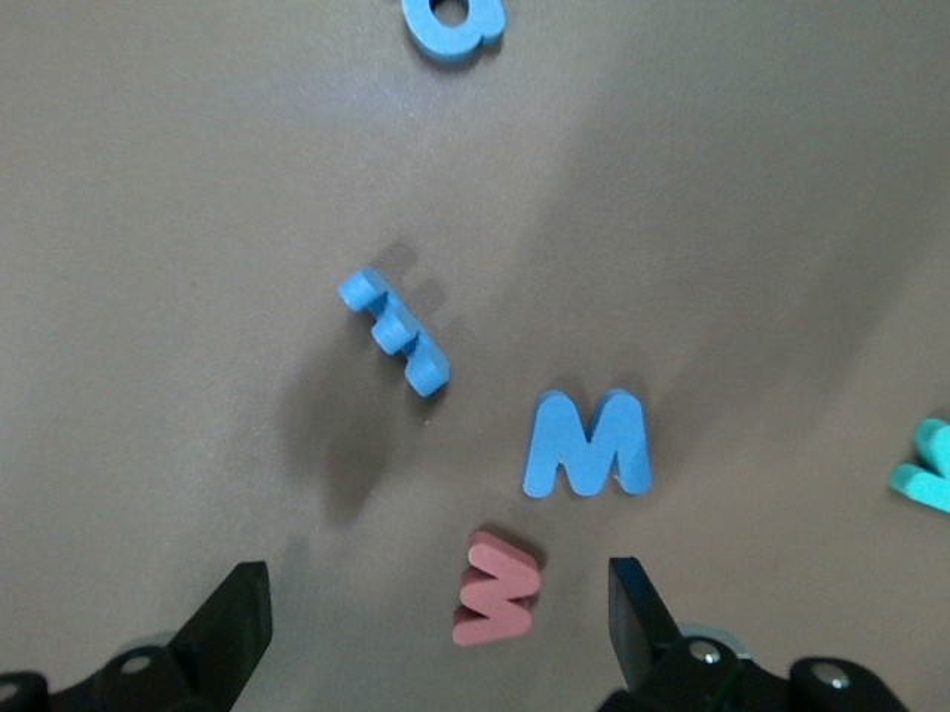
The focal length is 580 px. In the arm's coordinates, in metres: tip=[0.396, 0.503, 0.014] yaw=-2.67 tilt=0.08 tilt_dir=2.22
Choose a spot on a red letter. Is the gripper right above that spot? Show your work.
Red letter: pixel (498, 589)
Where the gripper would land: (442, 537)
Offset right in the image ≈ 0.017 m
Offset up in the image ≈ -0.014 m
Image right, in the arm's axes = (cos(yaw), sin(yaw)) = (cos(-2.67), sin(-2.67)) = (-0.891, -0.454)
Image up, in the arm's axes = (-sin(yaw), cos(yaw)) = (0.454, -0.891)
Move = offset right · image right + offset up · image up = 0.017 · (-0.891, -0.454) + (-0.014) · (0.454, -0.891) = (-0.022, 0.005) m
New position = tip + move = (0.396, 0.503) + (-0.022, 0.005) = (0.374, 0.508) m
Length of the move = √((-0.022)² + 0.005²) = 0.023 m
Lined up (within 0.02 m)? 0.023 ≥ 0.02, so no
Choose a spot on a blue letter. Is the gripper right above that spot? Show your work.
Blue letter: pixel (394, 331)
Where the gripper would land: (442, 537)
Offset right in the image ≈ -0.010 m
Offset up in the image ≈ 0.069 m
Image right, in the arm's axes = (cos(yaw), sin(yaw)) = (cos(-2.67), sin(-2.67)) = (-0.891, -0.454)
Image up, in the arm's axes = (-sin(yaw), cos(yaw)) = (0.454, -0.891)
Move = offset right · image right + offset up · image up = -0.010 · (-0.891, -0.454) + 0.069 · (0.454, -0.891) = (0.040, -0.057) m
New position = tip + move = (0.396, 0.503) + (0.040, -0.057) = (0.436, 0.446) m
Length of the move = √(0.040² + (-0.057)²) = 0.070 m
Lined up (within 0.02 m)? 0.070 ≥ 0.02, so no
